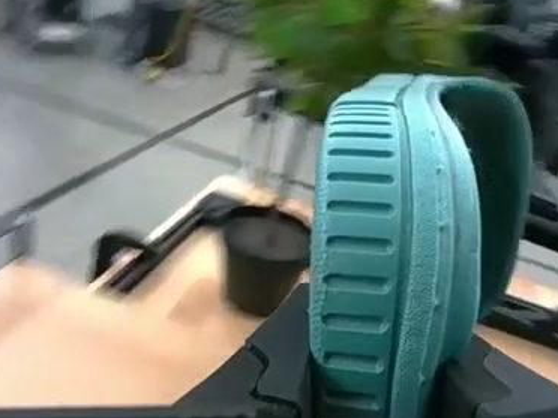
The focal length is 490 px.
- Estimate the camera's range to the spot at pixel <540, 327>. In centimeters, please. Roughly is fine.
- The depth is 63 cm.
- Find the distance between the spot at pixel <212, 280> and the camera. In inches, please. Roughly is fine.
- Roughly 24 in from the viewpoint.
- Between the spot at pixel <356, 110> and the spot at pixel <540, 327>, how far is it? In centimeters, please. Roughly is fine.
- That's roughly 67 cm.
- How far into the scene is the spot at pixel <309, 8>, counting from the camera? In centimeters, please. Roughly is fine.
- Depth: 39 cm.
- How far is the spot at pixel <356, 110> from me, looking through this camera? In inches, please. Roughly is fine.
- I'd estimate 3 in.
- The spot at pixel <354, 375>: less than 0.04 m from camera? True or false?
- false
